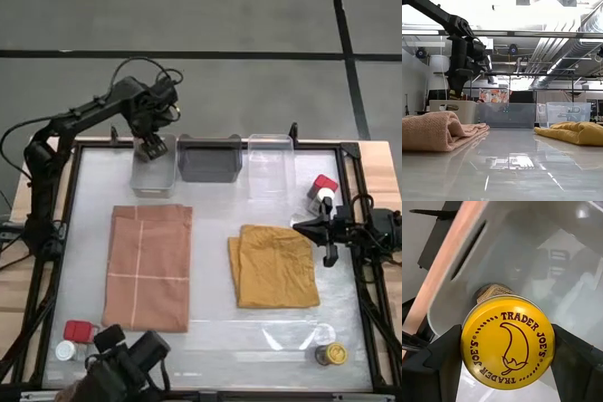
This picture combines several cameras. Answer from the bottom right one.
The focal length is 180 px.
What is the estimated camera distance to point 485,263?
200 mm

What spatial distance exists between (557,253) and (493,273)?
0.071 meters

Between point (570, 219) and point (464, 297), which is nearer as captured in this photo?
point (570, 219)

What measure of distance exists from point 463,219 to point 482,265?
0.051m

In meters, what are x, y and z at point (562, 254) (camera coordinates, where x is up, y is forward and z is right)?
(0.048, 0.191, 0.060)

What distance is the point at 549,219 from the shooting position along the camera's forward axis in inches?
7.19

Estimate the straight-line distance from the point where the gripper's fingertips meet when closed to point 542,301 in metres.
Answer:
0.107

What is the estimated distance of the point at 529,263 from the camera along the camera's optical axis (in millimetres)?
197

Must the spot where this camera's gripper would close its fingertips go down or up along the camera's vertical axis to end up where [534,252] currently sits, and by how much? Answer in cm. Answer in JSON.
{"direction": "up", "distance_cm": 7.2}

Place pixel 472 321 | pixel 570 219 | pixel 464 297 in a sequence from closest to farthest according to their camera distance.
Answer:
pixel 472 321
pixel 570 219
pixel 464 297

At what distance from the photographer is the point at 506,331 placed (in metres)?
0.082

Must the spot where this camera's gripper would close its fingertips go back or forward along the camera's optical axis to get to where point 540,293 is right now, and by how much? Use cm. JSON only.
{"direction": "forward", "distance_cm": 9.4}

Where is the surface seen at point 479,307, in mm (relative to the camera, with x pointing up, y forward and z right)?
(-3, 86, -11)

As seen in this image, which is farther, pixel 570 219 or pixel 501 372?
pixel 570 219

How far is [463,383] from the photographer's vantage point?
25.5 cm

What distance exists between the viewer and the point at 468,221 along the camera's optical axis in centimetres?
16.7

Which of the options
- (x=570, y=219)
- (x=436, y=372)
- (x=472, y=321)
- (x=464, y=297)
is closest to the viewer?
(x=436, y=372)

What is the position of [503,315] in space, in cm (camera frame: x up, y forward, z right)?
(-0.6, 8.2, 0.0)

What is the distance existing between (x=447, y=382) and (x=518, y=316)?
41mm

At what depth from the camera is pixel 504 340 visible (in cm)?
8.3

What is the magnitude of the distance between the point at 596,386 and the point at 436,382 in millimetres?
54

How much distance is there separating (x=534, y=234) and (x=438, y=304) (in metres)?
0.119

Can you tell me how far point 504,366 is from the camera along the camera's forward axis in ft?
0.273

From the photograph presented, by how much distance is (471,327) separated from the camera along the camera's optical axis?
8.1cm

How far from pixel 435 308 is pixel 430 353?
3.20 inches

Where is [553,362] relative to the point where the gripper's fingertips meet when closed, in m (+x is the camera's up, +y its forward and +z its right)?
(-0.010, -0.019, 0.024)
